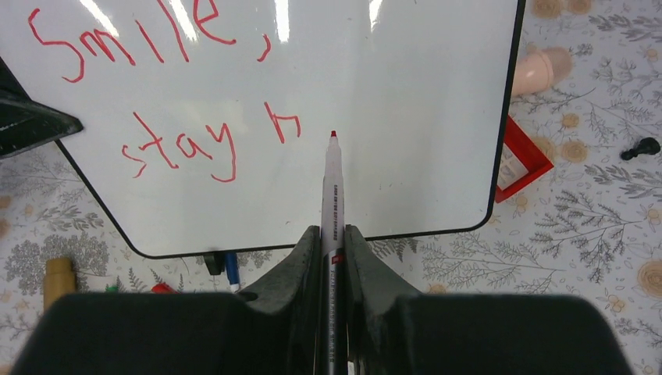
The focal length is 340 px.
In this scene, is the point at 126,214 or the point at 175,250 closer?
the point at 126,214

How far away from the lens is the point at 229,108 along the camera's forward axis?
0.301 meters

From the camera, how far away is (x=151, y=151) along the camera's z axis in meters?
0.323

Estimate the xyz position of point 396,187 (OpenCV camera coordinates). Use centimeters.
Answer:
(6.5, -0.4, 35.3)

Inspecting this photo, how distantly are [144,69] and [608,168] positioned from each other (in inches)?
19.50

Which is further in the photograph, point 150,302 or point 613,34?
point 613,34

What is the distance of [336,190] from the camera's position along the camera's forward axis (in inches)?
6.16

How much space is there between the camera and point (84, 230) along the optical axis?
458 mm

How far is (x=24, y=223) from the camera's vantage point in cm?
47.3

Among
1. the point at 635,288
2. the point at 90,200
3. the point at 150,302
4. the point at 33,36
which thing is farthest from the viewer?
the point at 90,200

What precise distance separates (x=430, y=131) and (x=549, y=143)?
0.192 m

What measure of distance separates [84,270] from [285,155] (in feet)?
1.108

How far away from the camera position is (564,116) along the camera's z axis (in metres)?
0.408

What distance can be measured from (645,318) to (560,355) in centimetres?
46.2

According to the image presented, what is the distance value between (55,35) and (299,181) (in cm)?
23.1

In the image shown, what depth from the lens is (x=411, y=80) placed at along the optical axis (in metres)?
0.290

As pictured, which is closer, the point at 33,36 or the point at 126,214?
the point at 33,36

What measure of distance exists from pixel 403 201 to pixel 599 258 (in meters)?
0.229

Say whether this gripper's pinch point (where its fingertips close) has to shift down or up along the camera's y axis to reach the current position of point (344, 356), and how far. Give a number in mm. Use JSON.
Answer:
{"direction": "down", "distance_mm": 26}

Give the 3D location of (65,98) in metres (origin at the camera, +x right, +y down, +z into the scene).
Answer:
(-0.233, -0.081, 0.290)

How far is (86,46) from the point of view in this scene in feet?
0.870

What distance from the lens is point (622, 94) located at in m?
0.405

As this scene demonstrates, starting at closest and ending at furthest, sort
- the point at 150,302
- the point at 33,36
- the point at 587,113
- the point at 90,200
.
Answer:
the point at 150,302 → the point at 33,36 → the point at 587,113 → the point at 90,200

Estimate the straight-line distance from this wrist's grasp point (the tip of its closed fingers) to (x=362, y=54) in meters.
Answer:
0.184

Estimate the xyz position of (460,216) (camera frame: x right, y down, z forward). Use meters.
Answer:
(0.138, 0.027, 0.370)

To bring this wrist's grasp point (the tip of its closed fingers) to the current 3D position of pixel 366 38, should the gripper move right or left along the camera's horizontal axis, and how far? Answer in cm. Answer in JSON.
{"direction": "right", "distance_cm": 2.7}

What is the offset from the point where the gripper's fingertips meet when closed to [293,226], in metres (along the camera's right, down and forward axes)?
(-0.046, 0.022, 0.235)
